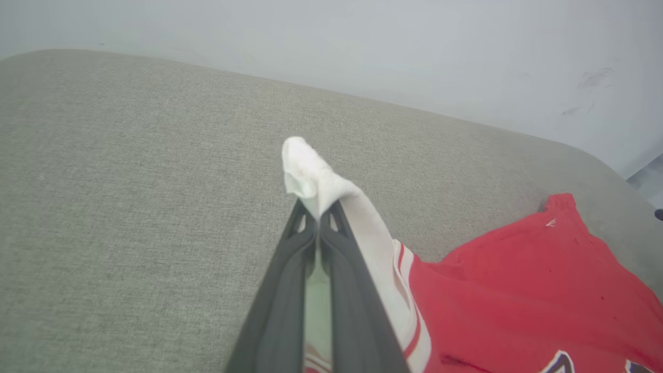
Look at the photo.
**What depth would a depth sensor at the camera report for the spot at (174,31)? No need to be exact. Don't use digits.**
Forty-nine centimetres

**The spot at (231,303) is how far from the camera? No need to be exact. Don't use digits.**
Seventeen centimetres

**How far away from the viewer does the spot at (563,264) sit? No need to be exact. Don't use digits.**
Twenty-seven centimetres

